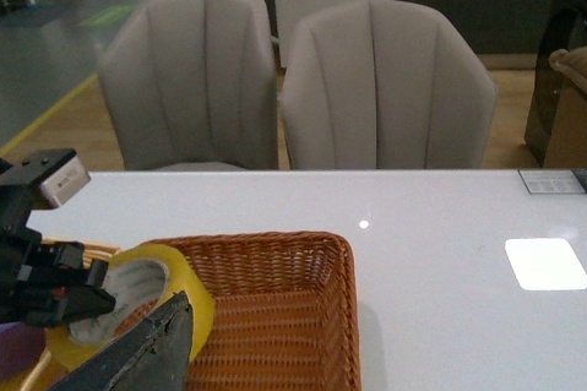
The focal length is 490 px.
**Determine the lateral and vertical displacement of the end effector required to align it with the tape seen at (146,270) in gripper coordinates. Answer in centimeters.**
19.7 left, then 20.4 down

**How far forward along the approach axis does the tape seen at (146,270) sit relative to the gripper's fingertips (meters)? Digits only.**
0.273

